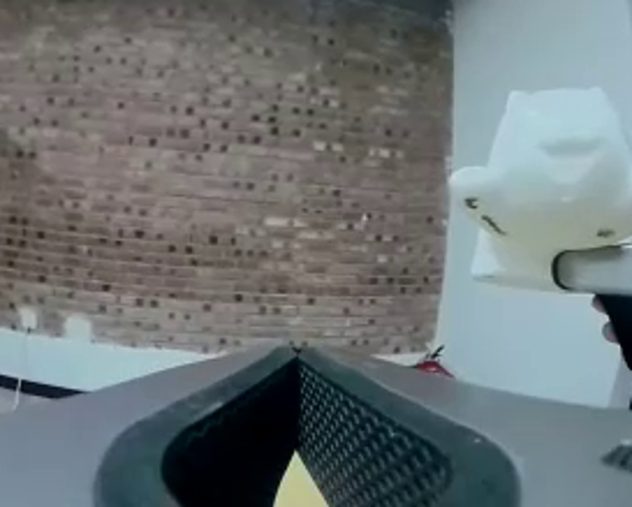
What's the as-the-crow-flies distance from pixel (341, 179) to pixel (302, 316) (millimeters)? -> 743 millimeters
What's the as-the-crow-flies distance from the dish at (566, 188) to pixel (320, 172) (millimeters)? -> 1666 millimeters
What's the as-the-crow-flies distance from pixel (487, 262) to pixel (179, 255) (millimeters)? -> 1620 millimeters
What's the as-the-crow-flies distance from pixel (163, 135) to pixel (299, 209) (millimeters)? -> 775 millimeters
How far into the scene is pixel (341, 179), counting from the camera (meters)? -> 1.778 meters
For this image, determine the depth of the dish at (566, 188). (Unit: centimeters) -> 12.7 centimeters
